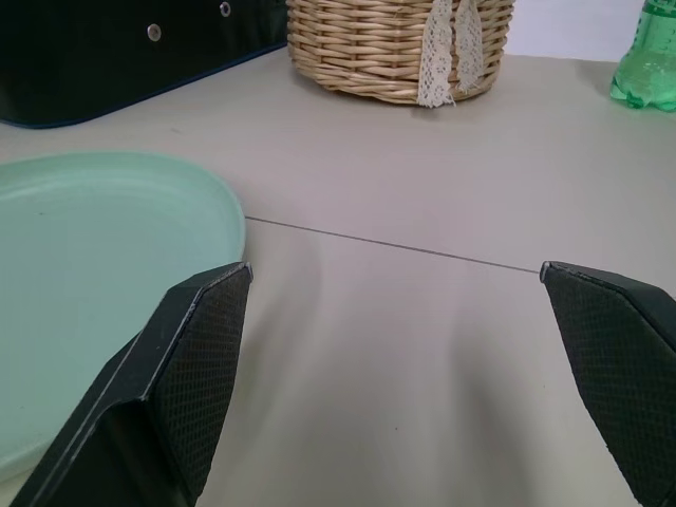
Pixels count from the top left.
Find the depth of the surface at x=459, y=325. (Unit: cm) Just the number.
16.7
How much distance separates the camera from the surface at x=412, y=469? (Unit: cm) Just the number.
12.2
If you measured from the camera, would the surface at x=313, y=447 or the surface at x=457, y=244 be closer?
surface at x=313, y=447
